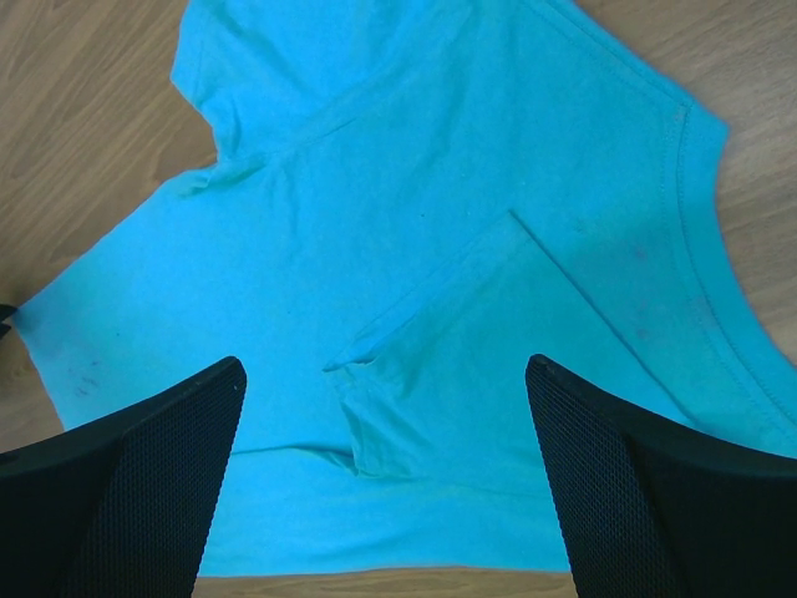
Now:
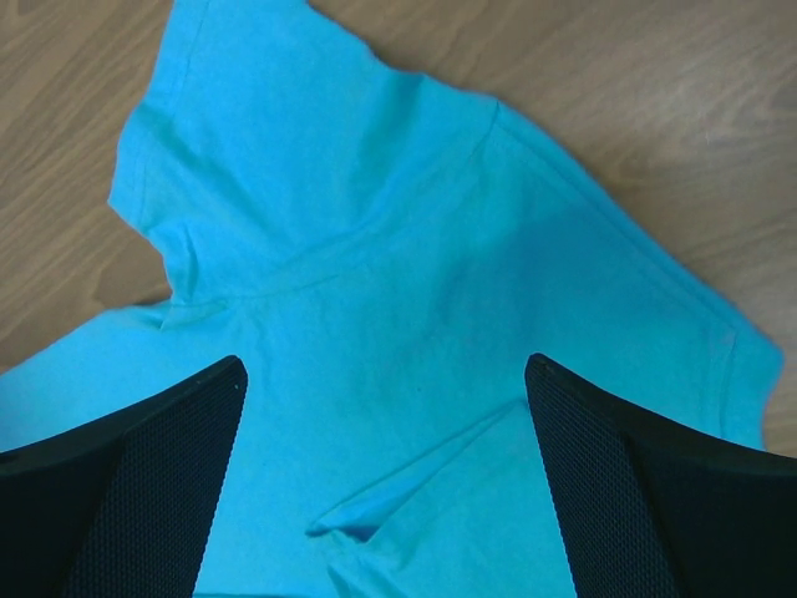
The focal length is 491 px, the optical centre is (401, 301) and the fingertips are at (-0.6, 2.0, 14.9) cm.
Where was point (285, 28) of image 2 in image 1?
out of view
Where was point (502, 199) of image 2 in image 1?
[492, 26]
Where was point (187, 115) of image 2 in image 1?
out of view
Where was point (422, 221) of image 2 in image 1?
[426, 56]
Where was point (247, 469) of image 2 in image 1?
[274, 323]
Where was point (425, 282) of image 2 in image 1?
[428, 113]
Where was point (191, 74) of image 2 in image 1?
out of view
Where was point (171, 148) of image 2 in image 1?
[224, 23]
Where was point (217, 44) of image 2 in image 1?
out of view
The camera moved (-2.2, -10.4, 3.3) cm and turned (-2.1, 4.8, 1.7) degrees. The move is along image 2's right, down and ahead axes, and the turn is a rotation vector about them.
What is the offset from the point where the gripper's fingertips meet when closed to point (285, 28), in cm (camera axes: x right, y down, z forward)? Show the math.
Match in image 1: out of view, so can't triangulate
Depth by eye ≈ 22.7 cm
Right of the camera ≈ -5.5 cm
Down from the camera ≈ -12.8 cm
From the fingertips = (right, down, depth) − fingertips = (-5.5, -12.8, 22.7) − (-0.6, 2.0, 14.9) = (-4.9, -14.8, 7.8) cm
If I closed now, would that point be between the fingertips? no
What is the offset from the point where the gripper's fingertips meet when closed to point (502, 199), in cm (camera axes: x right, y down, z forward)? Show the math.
Match in image 1: (492, 26)
Lens distortion: small
Without the rotation = (492, 26) rotated by (2.1, -4.8, -1.7) degrees = (443, 3)
Shift in y = 3 − 199 = -196 px
Pixels from centre = 3 − 301 = -298 px
Depth = (focal length × move down − pixels from centre × move ahead) / shift = (491 × (-10.4) − (-298) × 3.3) / (-196) = (-5106.4 − (-983.4)) / (-196) = -4123 / (-196) = 21.0 cm
Right of the camera = (x − centre x) × depth / focal length = (502 − 401) × 21.0 / 491 = 4.3 cm
Down from the camera = (y − centre y) × depth / focal length = (199 − 301) × 21.0 / 491 = -4.4 cm
From the fingertips = (right, down, depth) − fingertips = (4.3, -4.4, 21.0) − (-0.6, 2.0, 14.9) = (4.9, -6.4, 6.1) cm
If I closed now, would that point be between the fingertips? no
